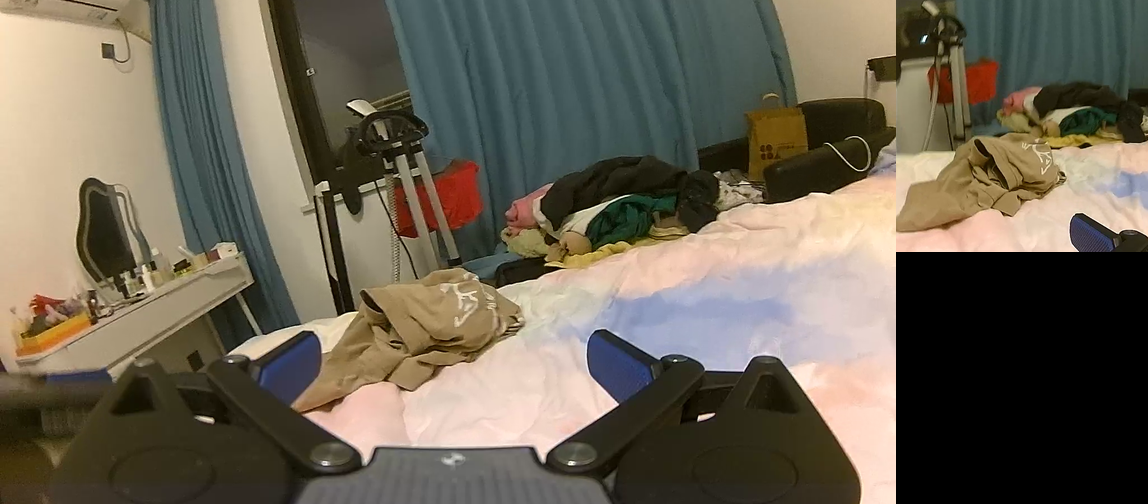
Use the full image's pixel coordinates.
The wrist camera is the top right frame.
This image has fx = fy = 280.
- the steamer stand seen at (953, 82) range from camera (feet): 3.7
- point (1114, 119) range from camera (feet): 4.6
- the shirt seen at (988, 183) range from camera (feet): 1.6
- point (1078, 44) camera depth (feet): 5.6
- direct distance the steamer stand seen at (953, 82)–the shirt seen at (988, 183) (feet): 2.4
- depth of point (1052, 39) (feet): 5.5
